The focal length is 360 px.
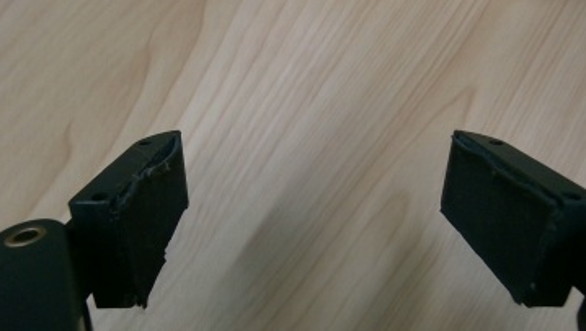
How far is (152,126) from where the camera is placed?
146mm

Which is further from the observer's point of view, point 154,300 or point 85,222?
point 154,300

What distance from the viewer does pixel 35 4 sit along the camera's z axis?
183 millimetres

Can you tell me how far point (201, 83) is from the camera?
0.151 metres

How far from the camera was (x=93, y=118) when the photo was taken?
0.498 feet

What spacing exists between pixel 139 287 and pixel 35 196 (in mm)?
102

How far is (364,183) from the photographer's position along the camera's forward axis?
12.7 centimetres

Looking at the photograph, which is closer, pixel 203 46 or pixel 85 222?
pixel 85 222

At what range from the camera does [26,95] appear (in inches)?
6.34

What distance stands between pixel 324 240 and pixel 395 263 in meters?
0.024

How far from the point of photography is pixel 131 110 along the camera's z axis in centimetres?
15.1

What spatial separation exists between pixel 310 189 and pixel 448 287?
54 millimetres

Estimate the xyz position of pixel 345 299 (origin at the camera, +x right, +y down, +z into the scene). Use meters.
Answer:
(0.017, 0.043, 0.114)

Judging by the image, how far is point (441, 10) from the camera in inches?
5.87

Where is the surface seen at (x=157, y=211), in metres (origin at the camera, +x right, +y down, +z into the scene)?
(-0.031, 0.010, 0.080)

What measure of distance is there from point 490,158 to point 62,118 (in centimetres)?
16.4

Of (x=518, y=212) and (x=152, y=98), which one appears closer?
(x=518, y=212)

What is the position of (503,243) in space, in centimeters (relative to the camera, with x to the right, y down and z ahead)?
(4.6, 1.7, 7.7)

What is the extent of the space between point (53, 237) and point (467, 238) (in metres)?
0.090

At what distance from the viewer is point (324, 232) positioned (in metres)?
0.123

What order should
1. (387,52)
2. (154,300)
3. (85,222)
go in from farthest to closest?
(387,52) → (154,300) → (85,222)

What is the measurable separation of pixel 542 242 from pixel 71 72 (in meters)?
0.187

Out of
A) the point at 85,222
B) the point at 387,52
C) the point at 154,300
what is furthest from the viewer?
the point at 387,52
